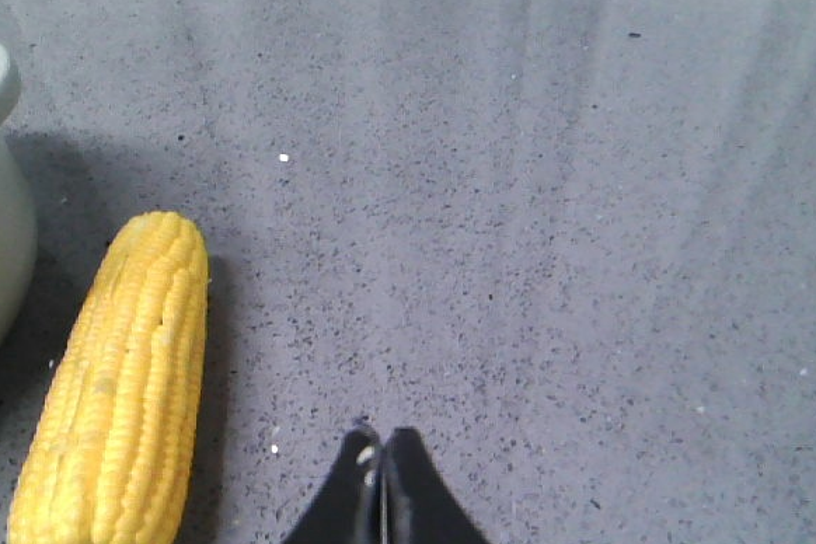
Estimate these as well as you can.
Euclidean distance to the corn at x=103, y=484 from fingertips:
124 mm
